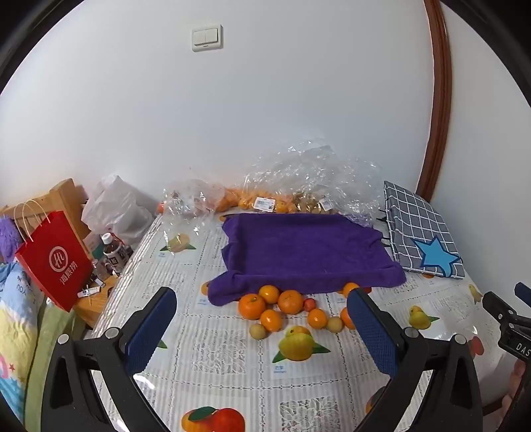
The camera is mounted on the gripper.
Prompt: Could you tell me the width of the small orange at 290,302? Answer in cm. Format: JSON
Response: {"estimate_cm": 4.1}

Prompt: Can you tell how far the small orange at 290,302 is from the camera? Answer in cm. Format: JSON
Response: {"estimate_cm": 30.5}

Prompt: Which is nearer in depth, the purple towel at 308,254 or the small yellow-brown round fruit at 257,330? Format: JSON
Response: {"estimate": "small yellow-brown round fruit"}

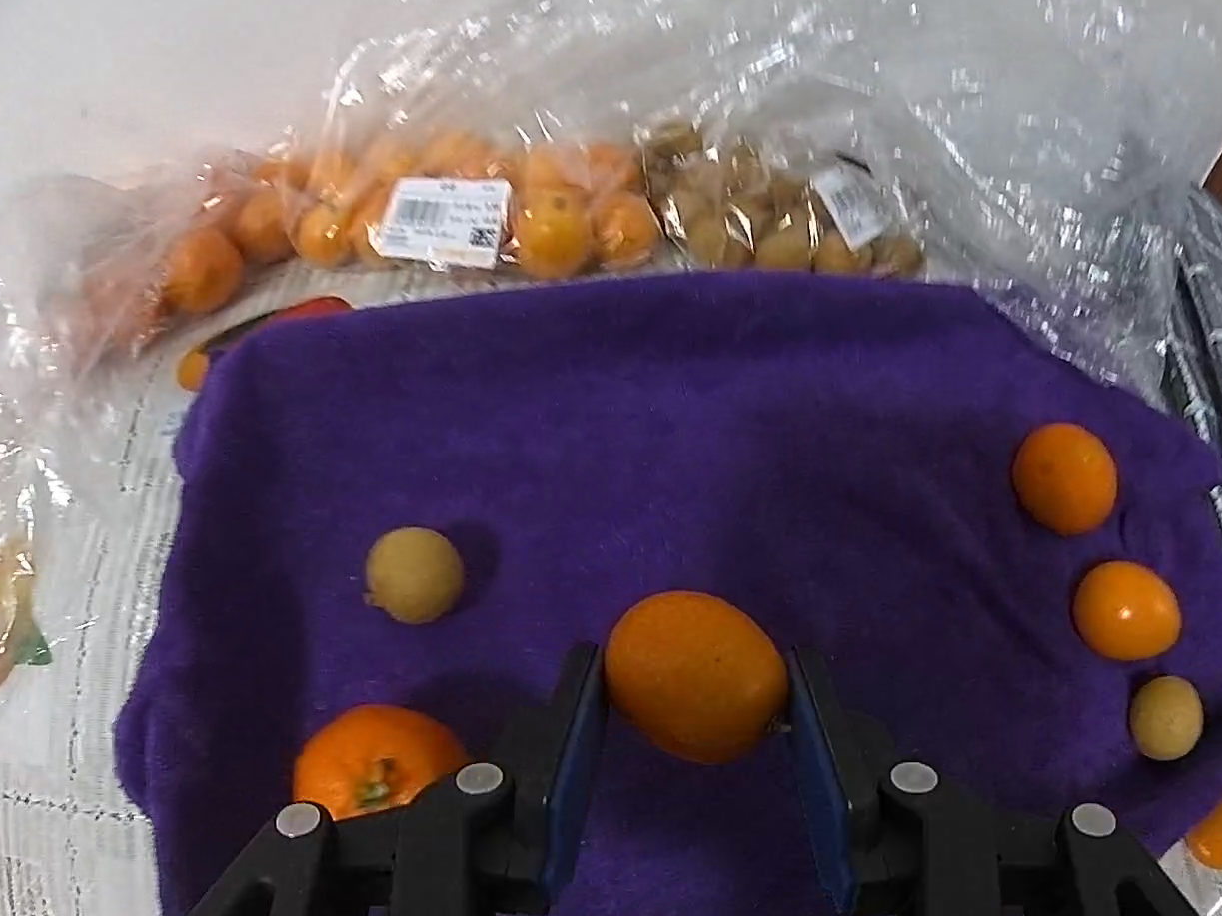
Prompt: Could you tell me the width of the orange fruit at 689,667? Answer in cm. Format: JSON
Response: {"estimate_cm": 3.4}

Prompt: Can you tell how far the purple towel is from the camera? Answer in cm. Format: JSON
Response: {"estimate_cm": 19.9}

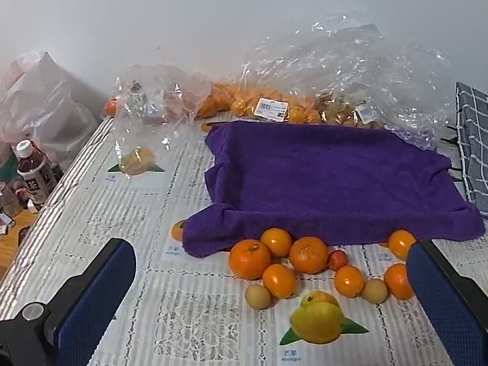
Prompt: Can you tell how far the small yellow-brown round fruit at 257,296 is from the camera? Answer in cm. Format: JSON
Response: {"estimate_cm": 28.7}

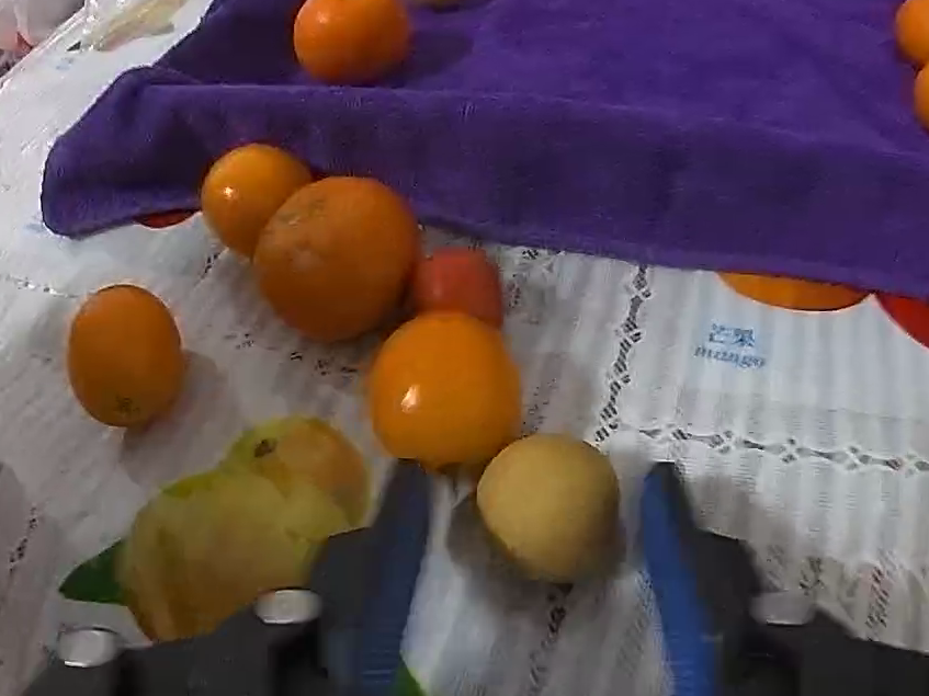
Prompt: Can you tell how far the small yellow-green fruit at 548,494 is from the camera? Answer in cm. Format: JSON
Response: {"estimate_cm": 10.6}

